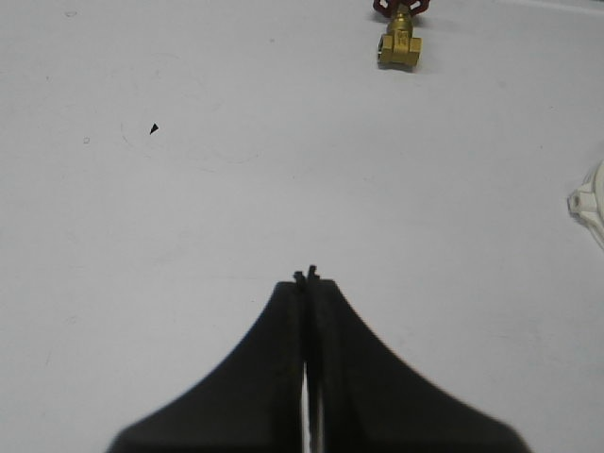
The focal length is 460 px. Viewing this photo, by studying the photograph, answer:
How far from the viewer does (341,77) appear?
1.355ft

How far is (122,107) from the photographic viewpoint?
37.9cm

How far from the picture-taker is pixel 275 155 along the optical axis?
37.0 cm

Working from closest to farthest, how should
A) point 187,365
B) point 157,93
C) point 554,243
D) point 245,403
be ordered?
1. point 245,403
2. point 187,365
3. point 554,243
4. point 157,93

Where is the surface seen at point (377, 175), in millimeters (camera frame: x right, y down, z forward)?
(59, -24, 368)

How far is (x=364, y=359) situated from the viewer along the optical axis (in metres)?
0.082

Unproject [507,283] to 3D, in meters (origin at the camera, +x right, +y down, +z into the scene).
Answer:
(0.146, 0.056, 0.334)

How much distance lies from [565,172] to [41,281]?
40.2 cm

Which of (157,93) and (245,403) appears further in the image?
(157,93)

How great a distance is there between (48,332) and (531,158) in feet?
1.252

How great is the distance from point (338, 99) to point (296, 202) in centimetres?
10.8

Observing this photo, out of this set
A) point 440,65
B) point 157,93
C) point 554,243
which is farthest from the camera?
point 440,65

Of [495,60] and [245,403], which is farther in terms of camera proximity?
[495,60]

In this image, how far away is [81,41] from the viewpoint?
40.8cm

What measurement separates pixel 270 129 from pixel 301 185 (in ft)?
0.189

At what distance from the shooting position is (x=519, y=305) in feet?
1.071

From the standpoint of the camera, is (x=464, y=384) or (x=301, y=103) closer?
(x=464, y=384)

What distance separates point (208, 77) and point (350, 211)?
0.564 feet

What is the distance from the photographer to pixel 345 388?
0.234ft

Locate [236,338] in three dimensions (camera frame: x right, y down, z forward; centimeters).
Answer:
(-4.3, 8.6, 30.2)

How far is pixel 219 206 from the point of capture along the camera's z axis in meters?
0.345

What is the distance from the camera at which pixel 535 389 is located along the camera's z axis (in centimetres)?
30.1

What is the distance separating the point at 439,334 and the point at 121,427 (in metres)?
0.207
